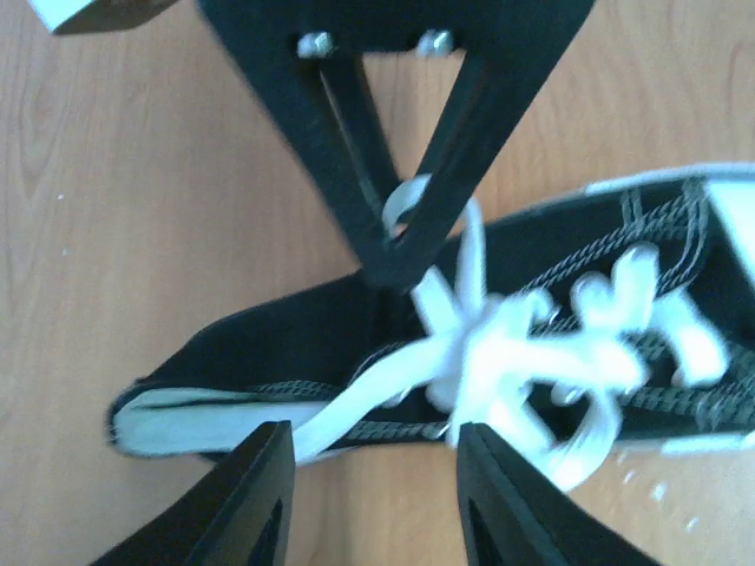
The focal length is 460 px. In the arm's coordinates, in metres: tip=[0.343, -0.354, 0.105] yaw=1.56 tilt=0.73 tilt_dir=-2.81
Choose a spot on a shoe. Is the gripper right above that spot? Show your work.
Shoe: pixel (606, 339)
Going straight down, the gripper lands at: (417, 436)
Error right in the picture: about 0.054 m
Error up in the picture: about 0.027 m
Picture right, in the arm's axes = (cos(yaw), sin(yaw)) = (cos(1.56), sin(1.56)) = (0.011, 1.000)
Picture up, in the arm's axes = (-sin(yaw), cos(yaw)) = (-1.000, 0.011)
Move = error right * picture right + error up * picture up = 0.054 * (0.011, 1.000) + 0.027 * (-1.000, 0.011) = (-0.026, 0.054) m
Target = tip + move = (0.343, -0.354) + (-0.026, 0.054) = (0.317, -0.300) m
Distance to move = sqrt((-0.026)^2 + 0.054^2) = 0.060 m
Lined up (within 0.02 m)? 0.060 >= 0.02, so no
